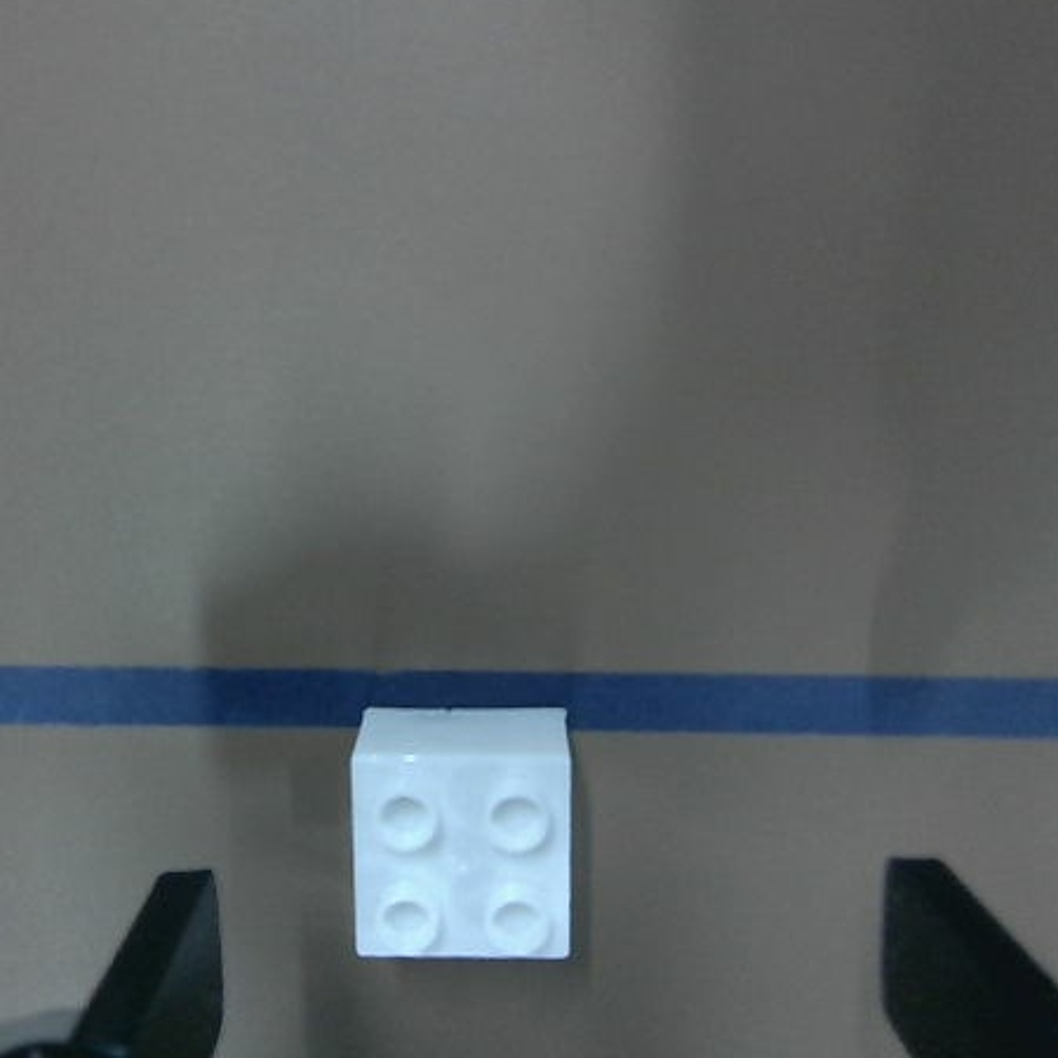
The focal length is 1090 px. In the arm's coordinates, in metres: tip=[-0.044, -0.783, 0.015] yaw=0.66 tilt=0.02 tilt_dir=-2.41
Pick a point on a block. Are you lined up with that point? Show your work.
Block: at (459, 788)
Going straight down, the gripper lands at: (542, 889)
Error right in the picture: about -0.012 m
Error up in the picture: about 0.017 m
Picture right, in the arm's axes = (cos(yaw), sin(yaw)) = (cos(0.66), sin(0.66)) = (0.790, 0.613)
Picture up, in the arm's axes = (-sin(yaw), cos(yaw)) = (-0.613, 0.790)
Move = error right * picture right + error up * picture up = -0.012 * (0.790, 0.613) + 0.017 * (-0.613, 0.790) = (-0.020, 0.006) m
Goal = tip + move = (-0.044, -0.783) + (-0.020, 0.006) = (-0.064, -0.777) m
Distance to move = sqrt((-0.020)^2 + 0.006^2) = 0.021 m
Lined up (within 0.02 m)? 0.021 >= 0.02, so no
